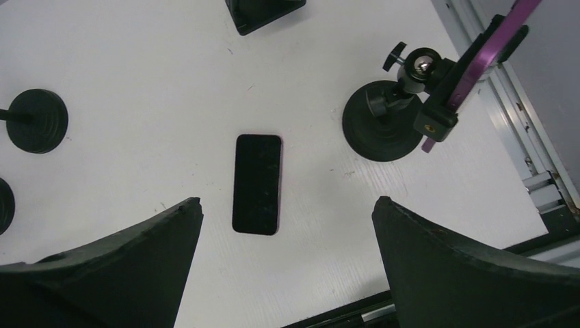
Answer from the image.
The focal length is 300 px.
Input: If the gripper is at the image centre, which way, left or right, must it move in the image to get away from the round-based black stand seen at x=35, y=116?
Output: right
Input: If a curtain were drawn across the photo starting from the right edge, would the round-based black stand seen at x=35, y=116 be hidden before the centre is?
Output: no
